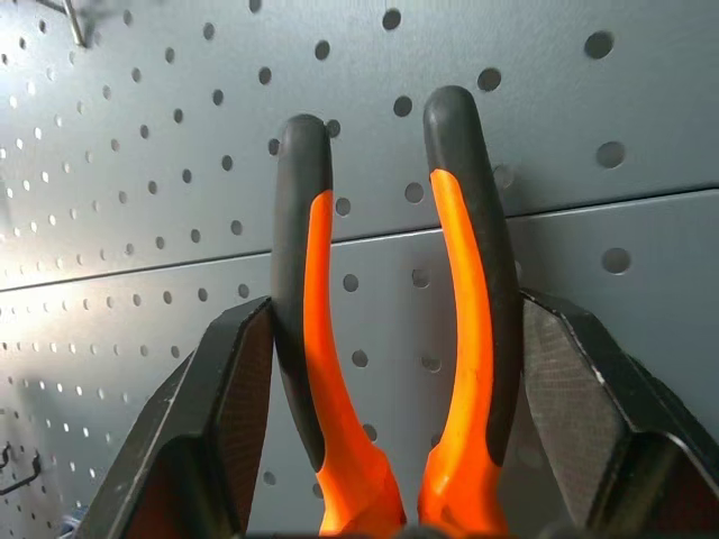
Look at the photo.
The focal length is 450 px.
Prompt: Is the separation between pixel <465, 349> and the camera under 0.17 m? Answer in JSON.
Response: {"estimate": true}

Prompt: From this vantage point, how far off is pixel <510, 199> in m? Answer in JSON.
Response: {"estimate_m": 0.122}

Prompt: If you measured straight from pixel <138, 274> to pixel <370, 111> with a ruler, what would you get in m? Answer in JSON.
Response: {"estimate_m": 0.144}

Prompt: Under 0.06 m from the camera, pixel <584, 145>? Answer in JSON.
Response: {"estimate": false}

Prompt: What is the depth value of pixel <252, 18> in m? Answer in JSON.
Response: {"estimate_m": 0.160}

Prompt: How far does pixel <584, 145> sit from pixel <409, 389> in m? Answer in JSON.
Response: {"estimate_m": 0.088}

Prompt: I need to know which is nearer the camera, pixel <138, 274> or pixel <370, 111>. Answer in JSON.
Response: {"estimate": "pixel <370, 111>"}

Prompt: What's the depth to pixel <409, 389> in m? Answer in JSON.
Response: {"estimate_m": 0.144}

